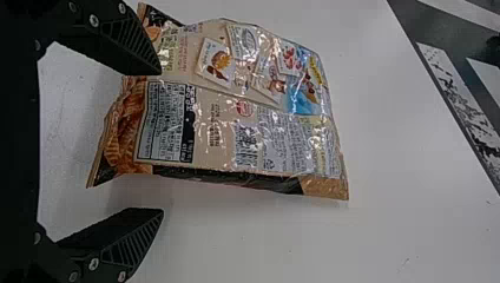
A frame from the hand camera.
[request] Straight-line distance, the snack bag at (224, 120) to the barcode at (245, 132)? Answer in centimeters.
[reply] about 1.9 cm
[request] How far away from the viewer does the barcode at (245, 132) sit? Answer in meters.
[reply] about 0.201 m
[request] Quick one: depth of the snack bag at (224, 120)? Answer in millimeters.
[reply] about 194 mm
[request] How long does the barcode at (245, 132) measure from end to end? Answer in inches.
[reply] about 1.2 in
